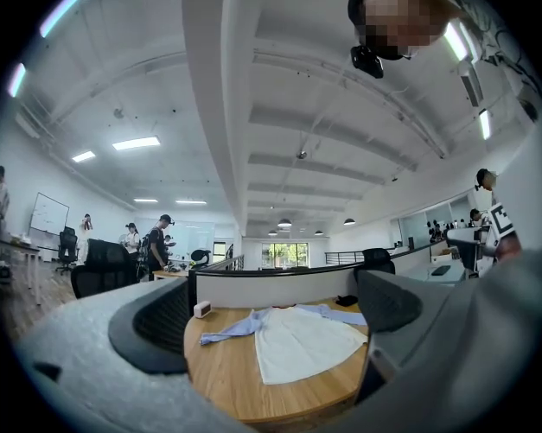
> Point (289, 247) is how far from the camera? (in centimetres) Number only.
673.6
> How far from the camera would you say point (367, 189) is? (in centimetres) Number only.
519.7
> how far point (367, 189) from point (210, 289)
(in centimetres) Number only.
684.3
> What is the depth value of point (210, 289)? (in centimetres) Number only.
86.2
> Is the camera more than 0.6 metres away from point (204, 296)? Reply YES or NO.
YES
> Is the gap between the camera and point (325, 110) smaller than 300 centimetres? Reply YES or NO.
YES
